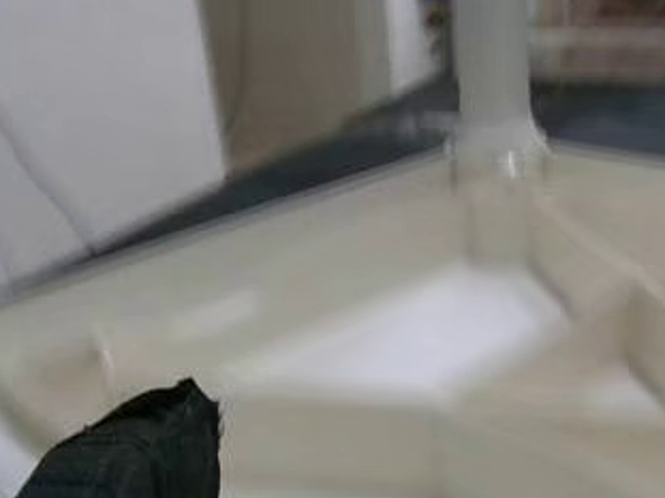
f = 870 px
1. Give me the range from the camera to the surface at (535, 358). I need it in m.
approx. 0.234 metres
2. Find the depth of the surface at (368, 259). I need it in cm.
approx. 35.0 centimetres
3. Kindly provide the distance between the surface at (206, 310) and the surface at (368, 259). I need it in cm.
approx. 7.5 centimetres
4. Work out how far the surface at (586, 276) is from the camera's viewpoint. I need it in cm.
approx. 31.6 centimetres
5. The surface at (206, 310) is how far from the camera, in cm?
approx. 30.6 centimetres
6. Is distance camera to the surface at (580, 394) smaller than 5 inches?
no
